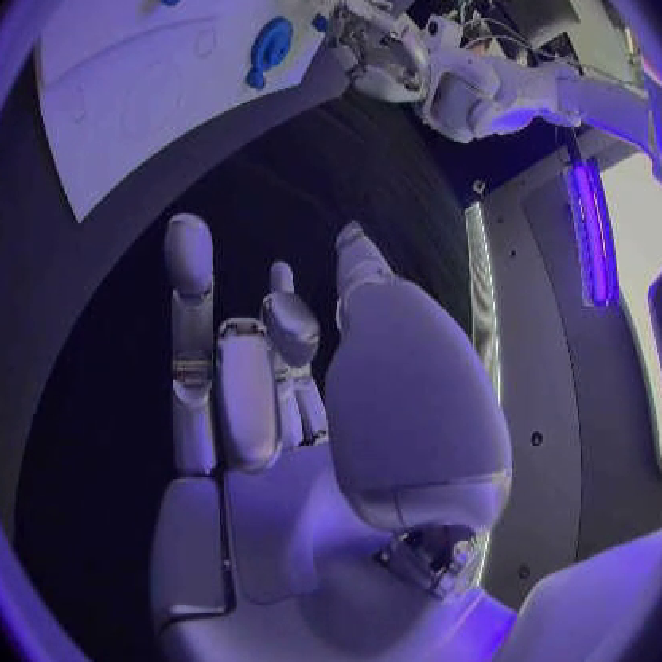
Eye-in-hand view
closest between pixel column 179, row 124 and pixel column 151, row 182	Pixel column 179, row 124
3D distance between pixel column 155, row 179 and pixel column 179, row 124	2.5 inches
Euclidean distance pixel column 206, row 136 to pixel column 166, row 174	2.9 inches
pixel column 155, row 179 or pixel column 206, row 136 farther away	Pixel column 206, row 136
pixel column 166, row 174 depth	7.5 inches
